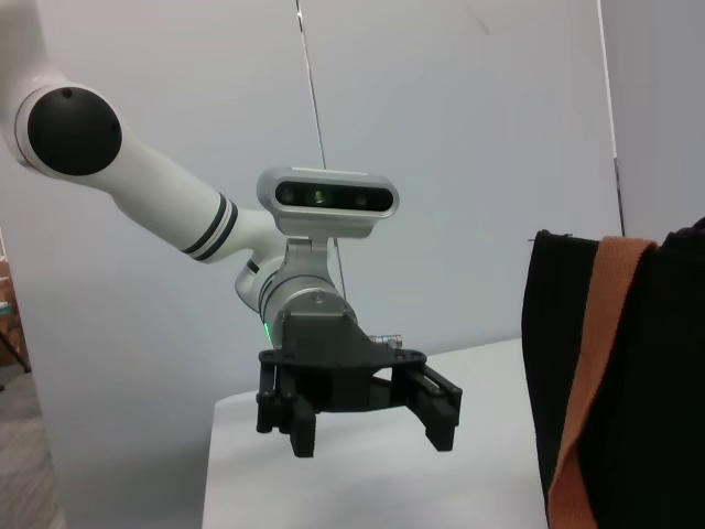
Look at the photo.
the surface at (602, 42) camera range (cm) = 91.7
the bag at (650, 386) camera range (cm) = 30.9
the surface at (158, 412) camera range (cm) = 87.1
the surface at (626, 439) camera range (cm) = 32.2
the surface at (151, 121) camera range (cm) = 83.0
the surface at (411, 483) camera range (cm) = 58.1
